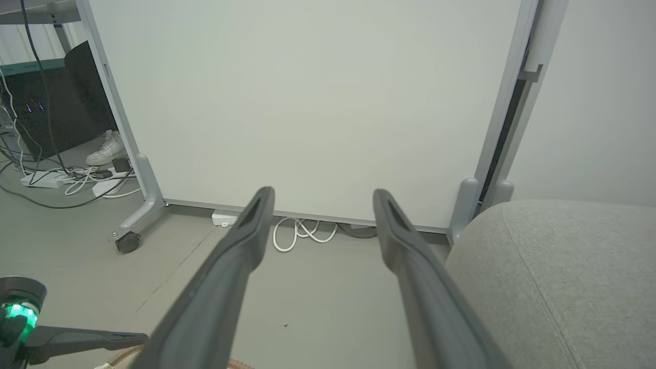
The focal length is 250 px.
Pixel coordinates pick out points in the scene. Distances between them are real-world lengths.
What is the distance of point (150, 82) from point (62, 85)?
4.087ft

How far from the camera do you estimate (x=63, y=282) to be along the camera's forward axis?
64.3 cm

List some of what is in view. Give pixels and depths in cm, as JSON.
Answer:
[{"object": "white shoe", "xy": [108, 151], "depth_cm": 132.9}, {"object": "caster", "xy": [128, 241], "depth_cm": 72.9}, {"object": "white partition panel", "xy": [307, 102], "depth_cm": 59.7}, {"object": "seat", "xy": [553, 266], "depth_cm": 24.3}]

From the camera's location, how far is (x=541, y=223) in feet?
0.981

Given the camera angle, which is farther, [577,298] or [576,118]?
[576,118]

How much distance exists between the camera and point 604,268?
222 millimetres

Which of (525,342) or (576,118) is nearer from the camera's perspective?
(525,342)

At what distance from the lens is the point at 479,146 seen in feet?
1.874

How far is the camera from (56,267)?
0.692 m

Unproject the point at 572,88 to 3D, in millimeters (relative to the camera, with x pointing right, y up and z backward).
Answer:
(492, 188, -475)

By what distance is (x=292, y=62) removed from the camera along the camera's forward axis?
1.833ft

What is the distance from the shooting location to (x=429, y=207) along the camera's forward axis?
67.6cm

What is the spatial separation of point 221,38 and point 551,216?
68.8cm

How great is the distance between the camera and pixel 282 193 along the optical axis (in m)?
0.743

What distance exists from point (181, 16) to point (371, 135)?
1.677ft

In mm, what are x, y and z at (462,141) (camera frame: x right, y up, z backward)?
(315, 97, -574)

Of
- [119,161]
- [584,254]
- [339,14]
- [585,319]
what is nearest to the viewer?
[585,319]

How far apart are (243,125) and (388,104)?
369 millimetres
